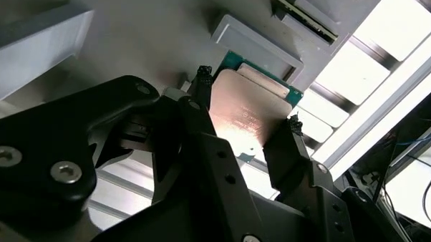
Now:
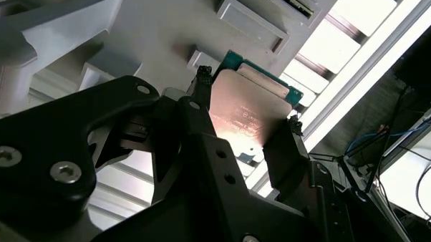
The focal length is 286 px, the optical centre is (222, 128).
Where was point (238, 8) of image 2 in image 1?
[239, 29]
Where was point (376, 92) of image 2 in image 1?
hidden
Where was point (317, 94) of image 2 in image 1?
[334, 129]
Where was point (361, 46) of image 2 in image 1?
[391, 72]
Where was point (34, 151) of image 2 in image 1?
on the gripper
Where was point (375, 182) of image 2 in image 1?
[381, 192]
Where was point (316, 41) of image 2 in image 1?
[336, 67]
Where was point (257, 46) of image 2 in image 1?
hidden
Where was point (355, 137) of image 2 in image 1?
hidden
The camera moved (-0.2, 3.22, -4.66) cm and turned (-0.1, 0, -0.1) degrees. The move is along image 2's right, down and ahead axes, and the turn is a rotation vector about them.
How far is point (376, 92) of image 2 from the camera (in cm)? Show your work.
Match in image 1: hidden, so can't triangulate
Depth ≈ 119.5 cm
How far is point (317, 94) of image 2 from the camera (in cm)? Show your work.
Match in image 1: (334, 129)
Lens distortion: small
With the camera's turn undone = (334, 129) rotated by (0.1, 0, 0.1) degrees = (334, 129)
Disparity in y = 129 - 94 = 35 px
Pixels from centre = 129 - 128 = 1 px
Depth = (focal length × move down - pixels from centre × move ahead) / disparity = (286 × 3.22 - 1 × (-4.66)) / 35 = (920.92 - (-4.66)) / 35 = 925.58 / 35 = 26.4 cm
